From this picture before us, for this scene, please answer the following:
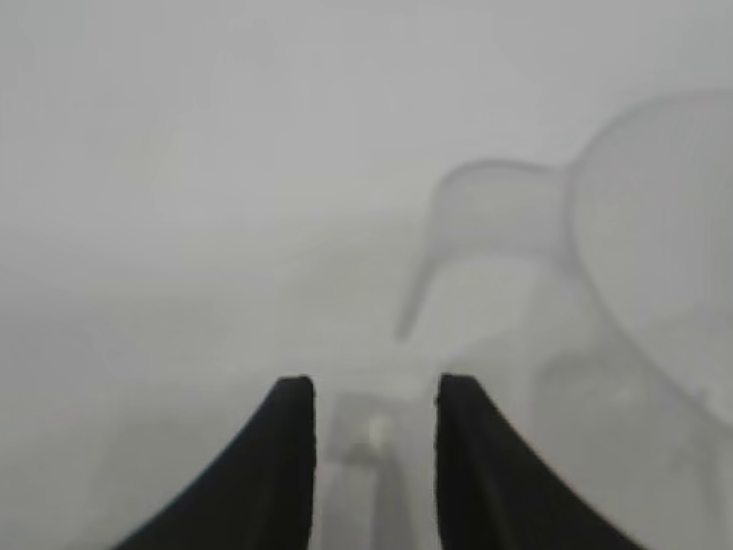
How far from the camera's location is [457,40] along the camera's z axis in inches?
11.02

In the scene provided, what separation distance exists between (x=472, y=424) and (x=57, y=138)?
0.582 ft

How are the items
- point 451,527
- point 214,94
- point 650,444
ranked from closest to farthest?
point 451,527
point 650,444
point 214,94

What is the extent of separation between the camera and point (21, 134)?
0.231m

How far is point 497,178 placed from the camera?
0.231 metres

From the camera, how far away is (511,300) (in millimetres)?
200

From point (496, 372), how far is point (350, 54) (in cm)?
13.8

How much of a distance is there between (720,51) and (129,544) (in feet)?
0.939

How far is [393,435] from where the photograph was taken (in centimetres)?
17.2

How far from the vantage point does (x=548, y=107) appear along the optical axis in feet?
0.841

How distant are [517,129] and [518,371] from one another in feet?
0.310

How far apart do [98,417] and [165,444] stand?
0.017m

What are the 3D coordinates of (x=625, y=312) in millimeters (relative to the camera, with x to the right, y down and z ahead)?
(67, 10, 199)

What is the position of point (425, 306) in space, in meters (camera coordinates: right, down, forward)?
(0.015, 0.008, 0.197)

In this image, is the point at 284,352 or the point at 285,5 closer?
the point at 284,352

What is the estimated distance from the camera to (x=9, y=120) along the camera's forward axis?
23.5 cm

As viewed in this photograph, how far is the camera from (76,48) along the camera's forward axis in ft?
0.857

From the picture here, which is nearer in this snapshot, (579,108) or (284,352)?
(284,352)

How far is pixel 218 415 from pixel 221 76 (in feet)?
0.424

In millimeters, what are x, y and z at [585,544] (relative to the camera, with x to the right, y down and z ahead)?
(22, 27, 77)

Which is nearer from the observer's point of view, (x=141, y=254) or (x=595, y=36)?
(x=141, y=254)

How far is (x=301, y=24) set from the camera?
280 mm

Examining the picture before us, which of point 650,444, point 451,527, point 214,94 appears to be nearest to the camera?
point 451,527
